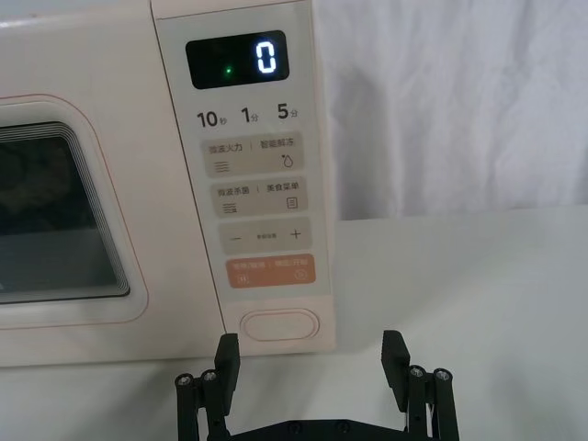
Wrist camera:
What is the real-world size of the button @ (277, 325) at its longest (cm)? No need to be exact. -> 6 centimeters.
Estimate depth: the microwave. Use cm. No need to be exact. -> 23 centimeters.
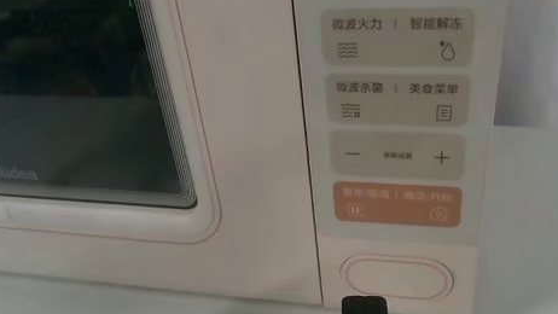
Estimate depth: the microwave. Use cm. No need to be exact. -> 20 centimeters.
